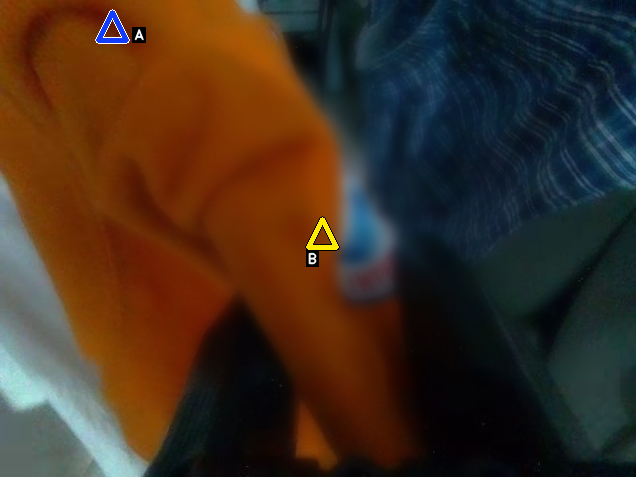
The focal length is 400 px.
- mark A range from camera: 7.0 cm
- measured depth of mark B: 7.1 cm
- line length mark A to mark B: 5.1 cm
